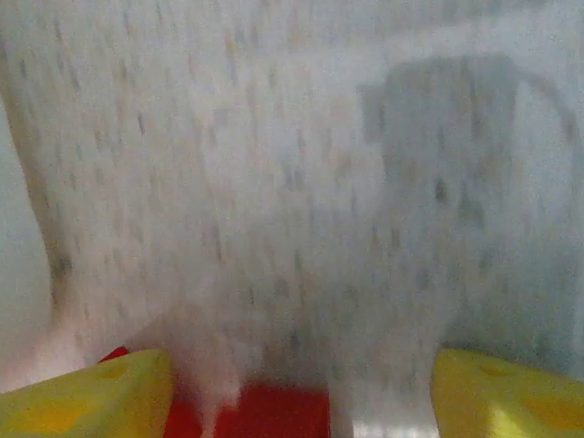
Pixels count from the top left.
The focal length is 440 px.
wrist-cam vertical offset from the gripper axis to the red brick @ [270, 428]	Down 1 centimeter.
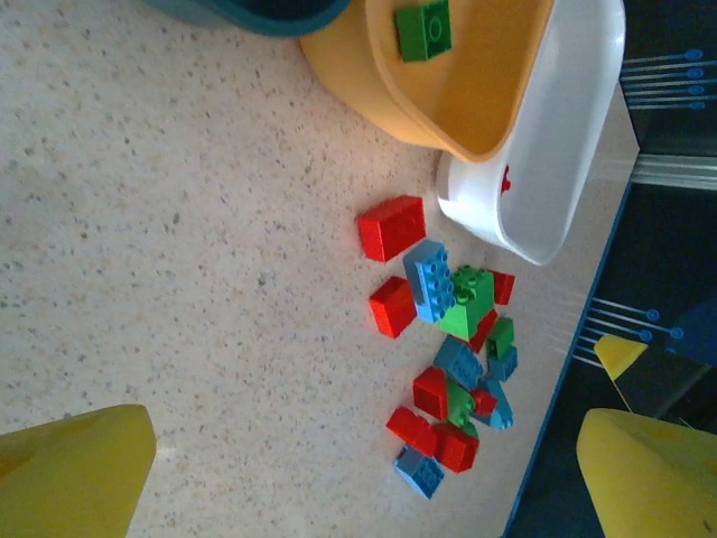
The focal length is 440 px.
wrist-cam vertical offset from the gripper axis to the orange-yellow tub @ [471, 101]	Up 4 centimeters.
